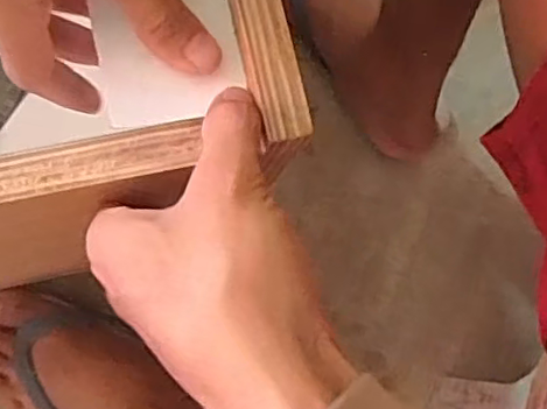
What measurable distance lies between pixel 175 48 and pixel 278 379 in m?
0.138

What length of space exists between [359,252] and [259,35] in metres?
0.421

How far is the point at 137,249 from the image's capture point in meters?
0.263

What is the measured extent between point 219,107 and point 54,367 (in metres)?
0.372

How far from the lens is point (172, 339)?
0.247 meters

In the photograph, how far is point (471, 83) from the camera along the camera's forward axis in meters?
0.736

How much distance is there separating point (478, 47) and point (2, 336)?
52.6 centimetres

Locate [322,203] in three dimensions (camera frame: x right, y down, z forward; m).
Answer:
(0.046, -0.002, 0.689)

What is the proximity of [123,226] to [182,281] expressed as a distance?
0.128 feet

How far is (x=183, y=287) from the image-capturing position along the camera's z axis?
0.247m

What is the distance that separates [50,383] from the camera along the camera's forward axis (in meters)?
0.581

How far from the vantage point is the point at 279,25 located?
294 mm

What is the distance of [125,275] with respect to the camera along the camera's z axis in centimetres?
26.3

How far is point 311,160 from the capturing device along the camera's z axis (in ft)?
2.294

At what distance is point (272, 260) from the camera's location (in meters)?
0.248

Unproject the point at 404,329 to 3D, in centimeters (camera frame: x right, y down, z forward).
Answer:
(12.1, 11.5, 69.2)

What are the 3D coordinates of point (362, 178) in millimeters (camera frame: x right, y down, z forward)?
(85, -26, 708)

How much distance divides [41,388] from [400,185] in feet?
1.229
